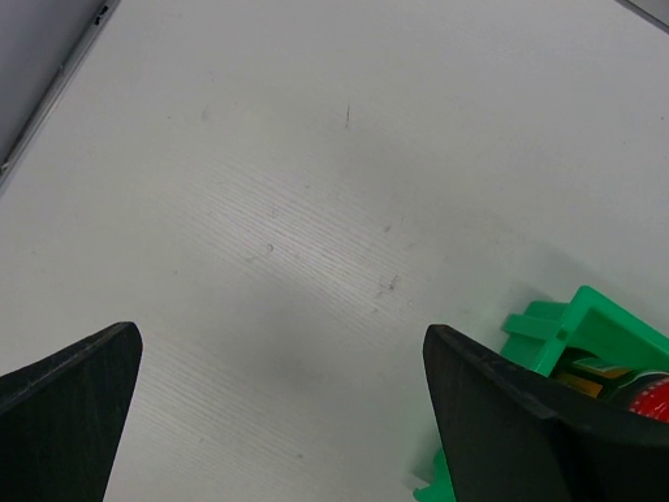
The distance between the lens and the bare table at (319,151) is 39.1 cm.
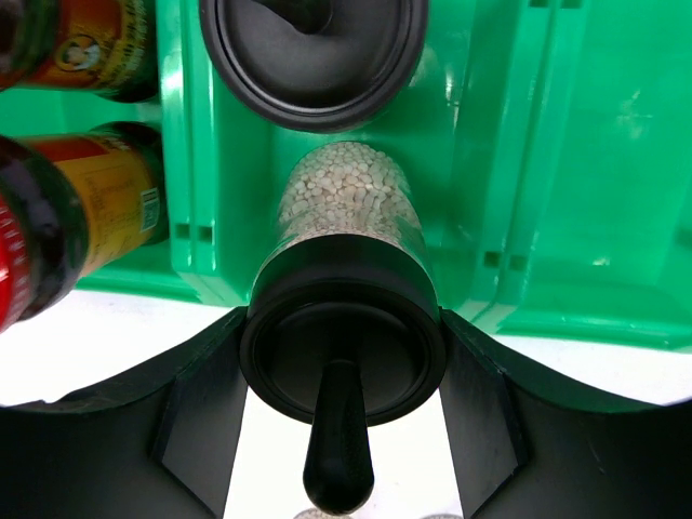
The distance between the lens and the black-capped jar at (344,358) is 12.0 cm.
